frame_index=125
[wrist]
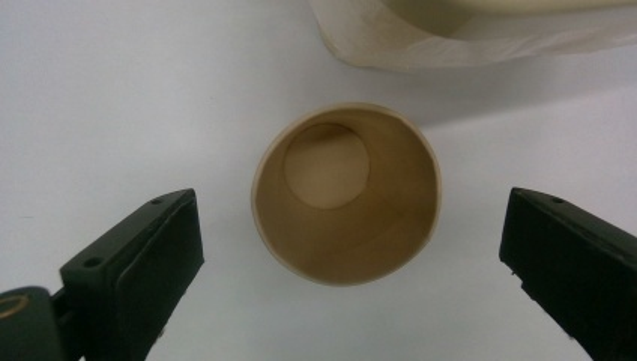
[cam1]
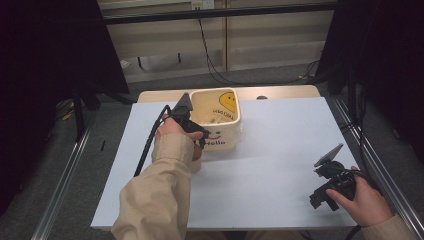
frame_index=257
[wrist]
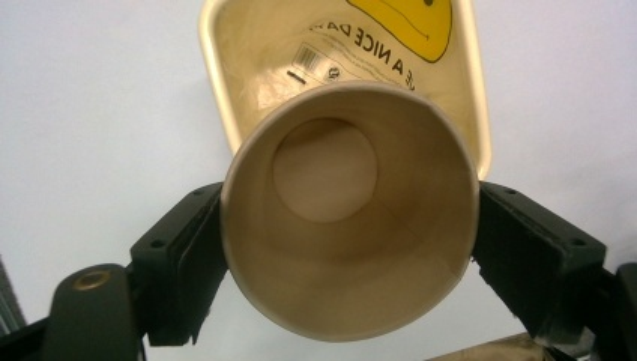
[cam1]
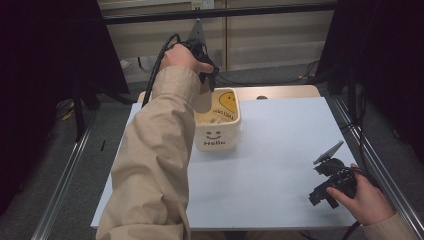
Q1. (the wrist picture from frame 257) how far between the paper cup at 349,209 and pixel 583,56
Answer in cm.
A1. About 37.1 centimeters apart.

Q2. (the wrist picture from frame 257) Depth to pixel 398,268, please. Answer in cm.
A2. The camera is 10.0 centimeters from pixel 398,268.

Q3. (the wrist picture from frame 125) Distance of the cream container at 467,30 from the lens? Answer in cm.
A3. The cream container at 467,30 sits about 6.2 centimeters away.

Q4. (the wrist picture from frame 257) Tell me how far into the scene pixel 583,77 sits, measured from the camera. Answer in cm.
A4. Looks like 36.1 centimeters.

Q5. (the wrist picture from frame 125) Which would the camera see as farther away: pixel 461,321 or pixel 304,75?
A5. Pixel 461,321 is the more distant one.

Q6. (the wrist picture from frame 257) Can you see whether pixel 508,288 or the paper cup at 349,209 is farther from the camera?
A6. The paper cup at 349,209 is further away.

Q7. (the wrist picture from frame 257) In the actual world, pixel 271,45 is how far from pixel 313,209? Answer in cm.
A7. Around 19.1 centimeters.

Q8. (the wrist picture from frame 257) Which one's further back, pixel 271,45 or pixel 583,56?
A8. Probably pixel 583,56.

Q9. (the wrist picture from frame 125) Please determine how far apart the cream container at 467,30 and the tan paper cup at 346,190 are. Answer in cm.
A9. Straight line: 14.7 centimeters.

